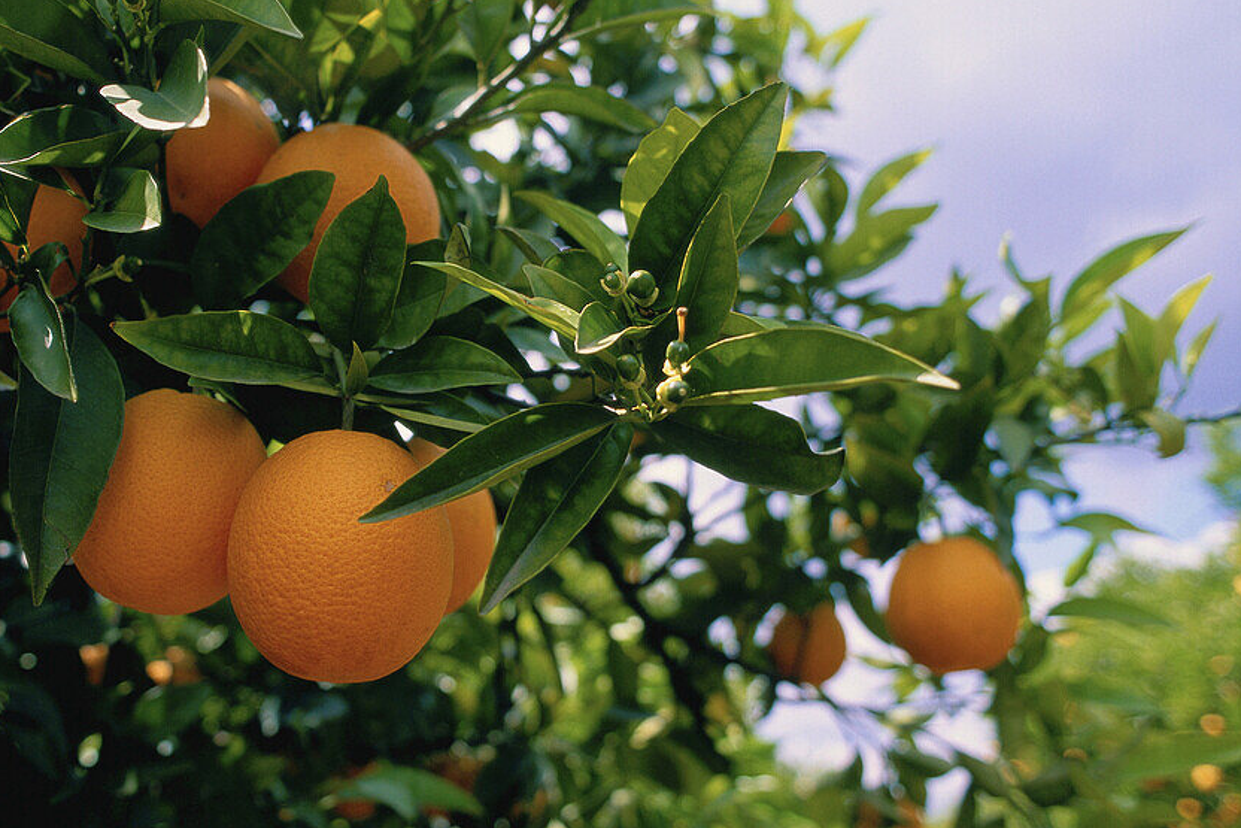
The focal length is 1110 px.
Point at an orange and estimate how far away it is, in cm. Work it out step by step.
Location: (336, 558)
Endpoints: (313, 434), (360, 681)
Size in pixels = sqrt((360 - 313)^2 + (681 - 434)^2) = 251 px
True size: about 8.1 cm
Distance from the camera = focal length * true size / size in pixels = 1110 * 8.1 / 251 = 35.8 cm
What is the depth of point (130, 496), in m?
0.38
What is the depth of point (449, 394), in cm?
39.9
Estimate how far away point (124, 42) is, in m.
0.41
